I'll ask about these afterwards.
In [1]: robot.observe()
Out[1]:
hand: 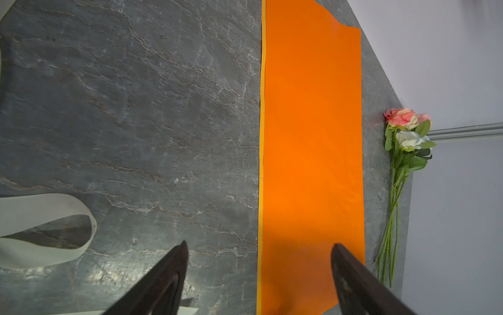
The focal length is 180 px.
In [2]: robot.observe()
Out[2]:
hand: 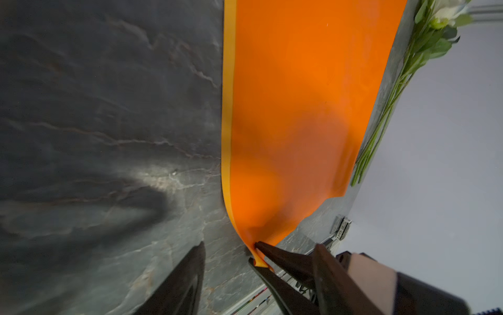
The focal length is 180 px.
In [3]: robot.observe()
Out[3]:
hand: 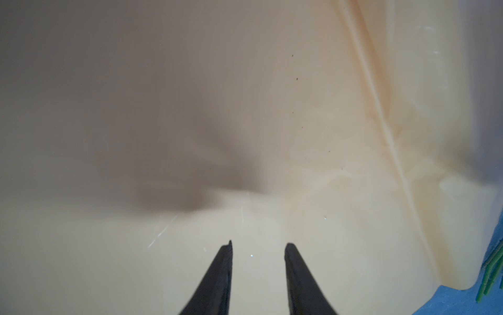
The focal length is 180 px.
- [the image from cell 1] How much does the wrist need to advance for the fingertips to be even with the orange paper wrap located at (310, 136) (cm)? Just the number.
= 24.1
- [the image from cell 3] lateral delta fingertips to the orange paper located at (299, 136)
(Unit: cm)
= right: 3.4
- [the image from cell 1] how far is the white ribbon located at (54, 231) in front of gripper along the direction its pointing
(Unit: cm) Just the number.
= 4.0
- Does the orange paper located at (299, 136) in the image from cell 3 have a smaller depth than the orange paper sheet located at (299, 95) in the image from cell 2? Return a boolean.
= True
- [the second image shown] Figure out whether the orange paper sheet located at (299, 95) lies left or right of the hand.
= right
